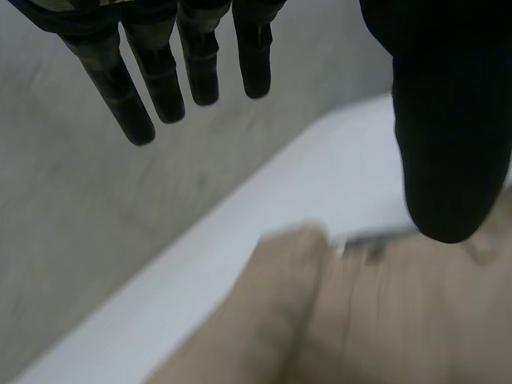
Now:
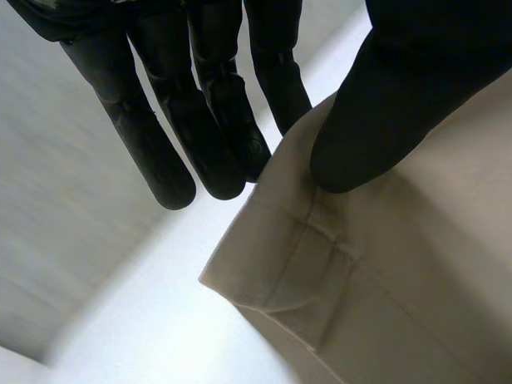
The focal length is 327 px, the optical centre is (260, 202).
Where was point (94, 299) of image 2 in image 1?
out of view
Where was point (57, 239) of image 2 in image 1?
out of view
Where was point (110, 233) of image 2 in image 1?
out of view
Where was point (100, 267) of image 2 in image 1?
out of view
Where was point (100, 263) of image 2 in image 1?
out of view
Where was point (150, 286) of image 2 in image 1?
out of view
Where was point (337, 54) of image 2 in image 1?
[237, 192]
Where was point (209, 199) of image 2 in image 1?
[85, 329]
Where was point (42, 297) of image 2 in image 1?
out of view
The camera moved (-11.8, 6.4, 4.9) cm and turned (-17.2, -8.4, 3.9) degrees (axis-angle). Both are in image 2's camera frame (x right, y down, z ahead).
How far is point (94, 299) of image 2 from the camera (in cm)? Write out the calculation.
Match in image 1: out of view, so can't triangulate
Estimated depth: about 60.3 cm
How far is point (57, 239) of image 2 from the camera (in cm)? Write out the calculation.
Match in image 1: out of view, so can't triangulate
Estimated depth: about 55.5 cm
